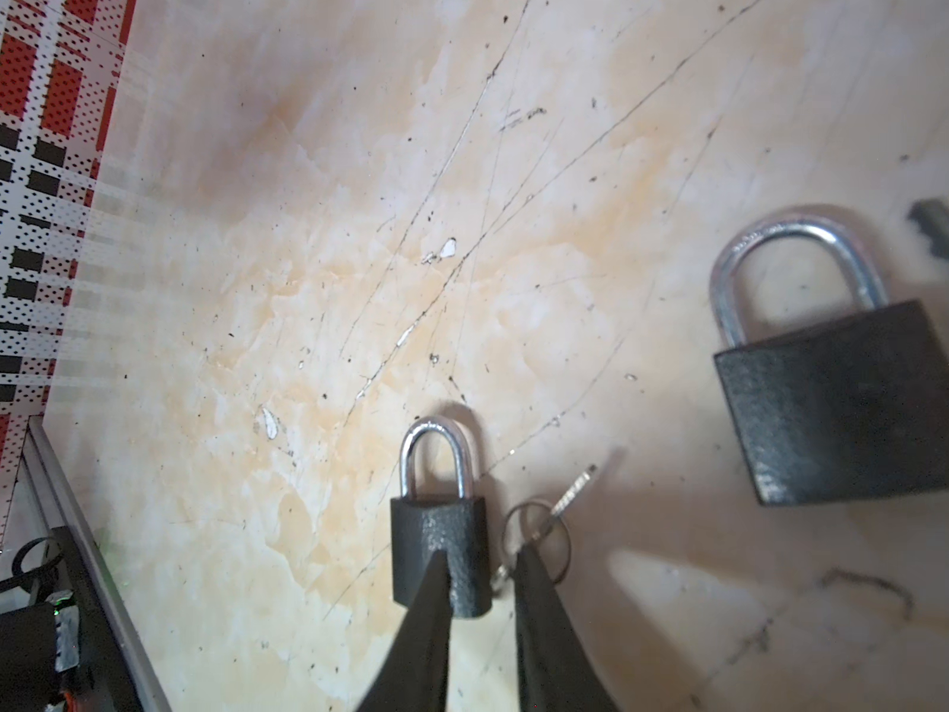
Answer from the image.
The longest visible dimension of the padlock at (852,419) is 0.053 meters.
